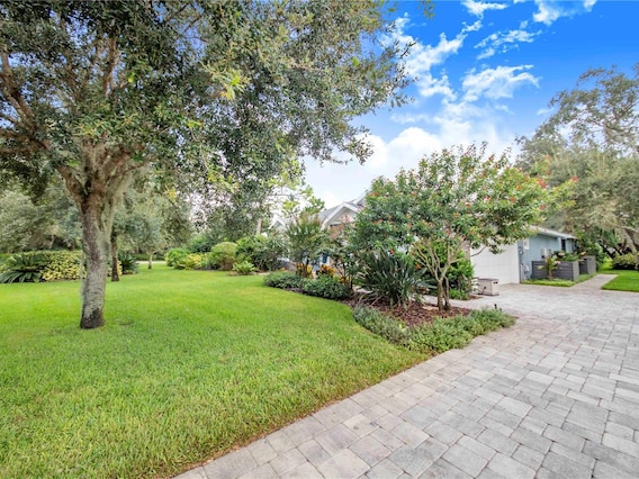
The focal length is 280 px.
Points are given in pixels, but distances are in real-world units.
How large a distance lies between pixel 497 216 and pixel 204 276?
1380 centimetres

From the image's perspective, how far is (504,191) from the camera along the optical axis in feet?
18.7

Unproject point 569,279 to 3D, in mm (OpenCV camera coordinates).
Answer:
(12040, 1920, 13975)

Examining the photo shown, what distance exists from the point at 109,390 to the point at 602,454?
4.65 meters

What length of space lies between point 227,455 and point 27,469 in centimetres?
140

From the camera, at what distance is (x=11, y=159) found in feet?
16.6

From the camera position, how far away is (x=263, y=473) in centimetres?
202

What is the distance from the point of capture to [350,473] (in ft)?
6.76

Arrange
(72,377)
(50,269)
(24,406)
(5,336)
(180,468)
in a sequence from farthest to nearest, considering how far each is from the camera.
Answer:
(50,269), (5,336), (72,377), (24,406), (180,468)

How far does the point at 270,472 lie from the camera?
2.04m

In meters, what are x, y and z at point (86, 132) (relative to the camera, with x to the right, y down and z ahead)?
(-2.25, -1.03, 2.55)

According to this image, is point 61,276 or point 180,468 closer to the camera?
point 180,468

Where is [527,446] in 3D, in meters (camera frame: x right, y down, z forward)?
(1.73, 1.74, 2.41)

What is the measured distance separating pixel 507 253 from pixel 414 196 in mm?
10099

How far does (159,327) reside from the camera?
17.6 ft

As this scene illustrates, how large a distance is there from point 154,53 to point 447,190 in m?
5.20

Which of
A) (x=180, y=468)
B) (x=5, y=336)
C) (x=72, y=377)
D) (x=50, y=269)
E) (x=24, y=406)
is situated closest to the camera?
(x=180, y=468)

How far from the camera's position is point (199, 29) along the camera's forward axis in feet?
11.6

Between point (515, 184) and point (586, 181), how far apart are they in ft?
30.7

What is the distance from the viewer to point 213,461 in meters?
2.13

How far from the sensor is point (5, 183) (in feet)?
17.9

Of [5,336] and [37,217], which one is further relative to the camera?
[37,217]

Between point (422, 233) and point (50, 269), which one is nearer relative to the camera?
point (422, 233)
